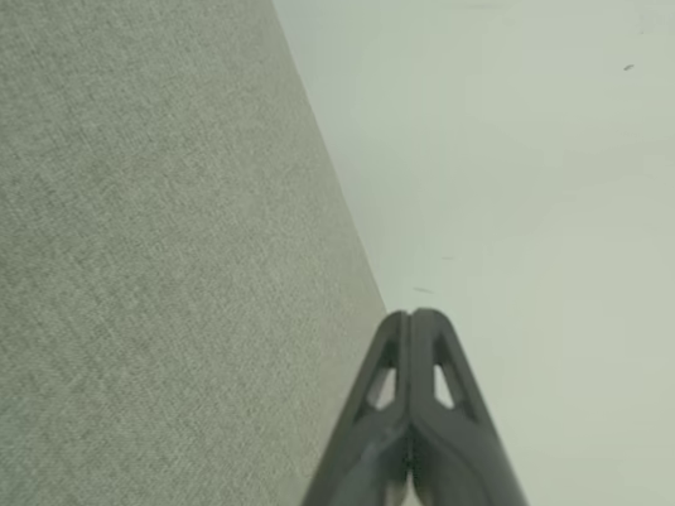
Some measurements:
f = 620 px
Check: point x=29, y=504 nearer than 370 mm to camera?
yep
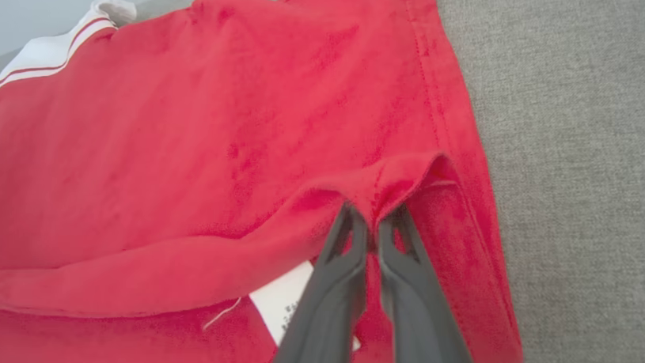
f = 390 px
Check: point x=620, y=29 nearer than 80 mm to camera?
nope
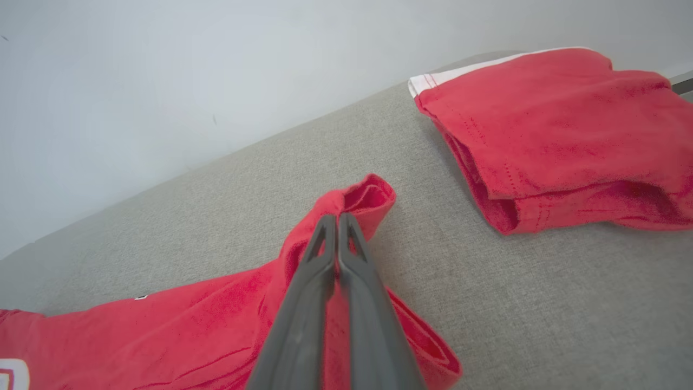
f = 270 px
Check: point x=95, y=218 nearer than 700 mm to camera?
yep
